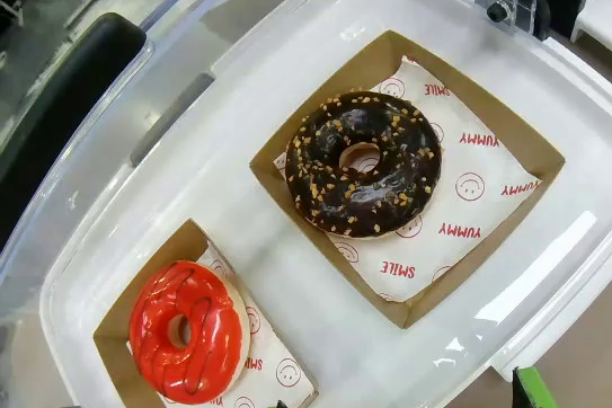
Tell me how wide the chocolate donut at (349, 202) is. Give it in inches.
3.5 inches

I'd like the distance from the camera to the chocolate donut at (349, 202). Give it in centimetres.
22.0 centimetres

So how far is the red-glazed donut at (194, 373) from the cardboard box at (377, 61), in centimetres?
22.9 centimetres

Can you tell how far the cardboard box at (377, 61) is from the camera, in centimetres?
24.1 centimetres

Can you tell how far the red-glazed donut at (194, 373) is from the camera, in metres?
0.234 metres

